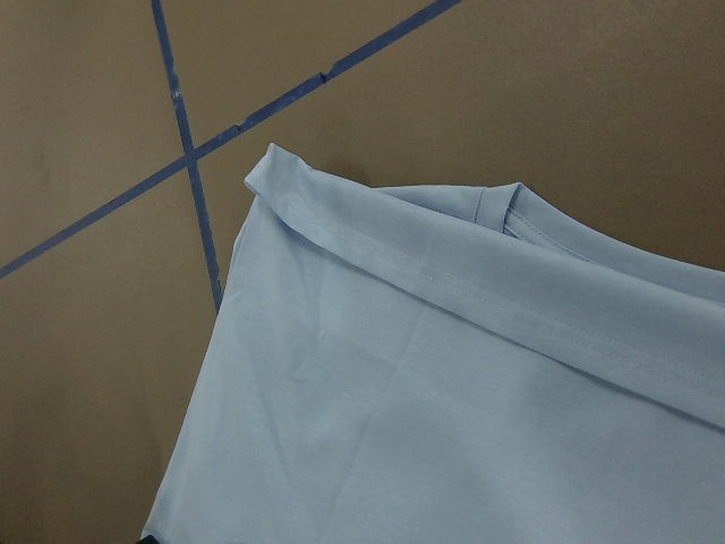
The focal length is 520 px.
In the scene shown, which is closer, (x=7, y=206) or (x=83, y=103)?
(x=83, y=103)

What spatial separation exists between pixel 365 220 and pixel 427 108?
79mm

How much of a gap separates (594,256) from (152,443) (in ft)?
1.08

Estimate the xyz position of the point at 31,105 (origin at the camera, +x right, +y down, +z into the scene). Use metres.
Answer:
(-0.331, -0.163, 0.519)

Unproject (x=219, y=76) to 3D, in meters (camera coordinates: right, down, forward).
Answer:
(-0.112, -0.150, 0.404)

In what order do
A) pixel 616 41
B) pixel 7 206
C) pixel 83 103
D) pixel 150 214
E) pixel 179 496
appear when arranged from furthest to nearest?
pixel 7 206, pixel 83 103, pixel 150 214, pixel 179 496, pixel 616 41

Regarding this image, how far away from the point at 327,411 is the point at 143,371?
166 millimetres

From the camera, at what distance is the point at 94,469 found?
1.346 feet

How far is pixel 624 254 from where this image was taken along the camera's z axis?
0.867ft

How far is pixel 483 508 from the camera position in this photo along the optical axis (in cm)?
27.8

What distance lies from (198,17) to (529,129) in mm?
293

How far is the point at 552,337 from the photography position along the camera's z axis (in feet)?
0.90

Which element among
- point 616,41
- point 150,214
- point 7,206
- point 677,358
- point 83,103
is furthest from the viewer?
point 7,206

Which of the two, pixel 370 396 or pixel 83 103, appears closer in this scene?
pixel 370 396

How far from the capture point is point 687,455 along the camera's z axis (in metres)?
0.24

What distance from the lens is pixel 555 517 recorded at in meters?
0.26

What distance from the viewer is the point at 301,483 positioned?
0.32m

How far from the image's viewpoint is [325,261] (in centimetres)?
33.8

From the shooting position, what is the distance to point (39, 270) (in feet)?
1.56

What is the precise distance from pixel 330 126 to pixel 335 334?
14.0cm

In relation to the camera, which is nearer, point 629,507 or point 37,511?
point 629,507

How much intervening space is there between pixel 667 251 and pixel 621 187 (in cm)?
3.9

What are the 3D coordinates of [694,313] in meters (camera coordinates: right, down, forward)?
(0.157, 0.020, 0.247)
